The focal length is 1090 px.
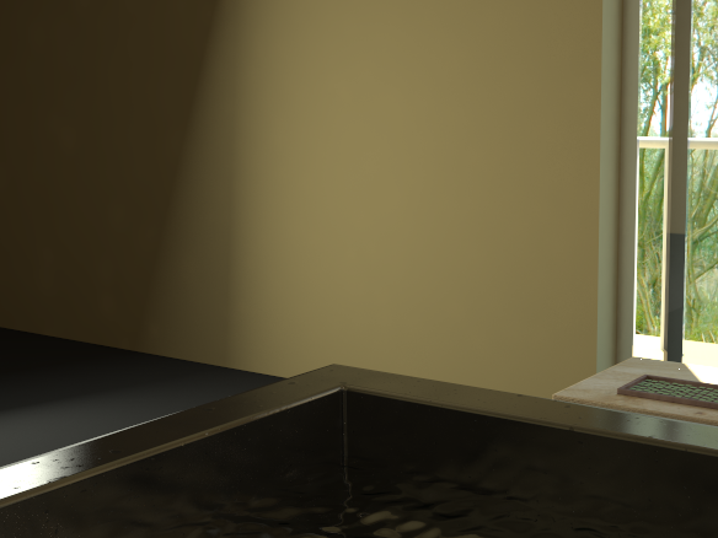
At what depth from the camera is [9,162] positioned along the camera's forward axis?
562cm

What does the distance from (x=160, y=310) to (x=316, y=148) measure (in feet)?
3.95

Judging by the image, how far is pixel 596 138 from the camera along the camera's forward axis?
3.63 metres

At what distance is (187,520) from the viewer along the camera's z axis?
4.30 ft

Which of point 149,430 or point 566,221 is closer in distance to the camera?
point 149,430

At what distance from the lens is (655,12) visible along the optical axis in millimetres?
3617

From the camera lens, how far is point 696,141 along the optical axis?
11.8 ft

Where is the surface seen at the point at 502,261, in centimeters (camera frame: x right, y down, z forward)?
(52, -3, 392)

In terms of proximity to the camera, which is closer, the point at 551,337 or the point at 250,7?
the point at 551,337

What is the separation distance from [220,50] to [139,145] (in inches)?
26.1

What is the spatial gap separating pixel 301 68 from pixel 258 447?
3155mm

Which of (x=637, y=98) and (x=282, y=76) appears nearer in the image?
(x=637, y=98)

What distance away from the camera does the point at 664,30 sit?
11.8 feet

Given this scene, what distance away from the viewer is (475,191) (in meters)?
3.95

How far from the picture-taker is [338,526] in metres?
1.32

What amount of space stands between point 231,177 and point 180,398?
970mm

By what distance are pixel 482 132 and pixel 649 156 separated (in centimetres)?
61

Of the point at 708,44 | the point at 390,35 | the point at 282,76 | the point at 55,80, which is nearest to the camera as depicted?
the point at 708,44

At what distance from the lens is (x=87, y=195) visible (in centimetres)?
528

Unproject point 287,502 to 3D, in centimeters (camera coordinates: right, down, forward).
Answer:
(-9, 30, 140)

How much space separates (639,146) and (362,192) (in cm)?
112

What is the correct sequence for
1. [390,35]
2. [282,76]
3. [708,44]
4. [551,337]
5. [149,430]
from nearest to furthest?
1. [149,430]
2. [708,44]
3. [551,337]
4. [390,35]
5. [282,76]

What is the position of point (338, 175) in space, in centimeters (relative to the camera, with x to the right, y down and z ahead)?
(-8, -37, 434)
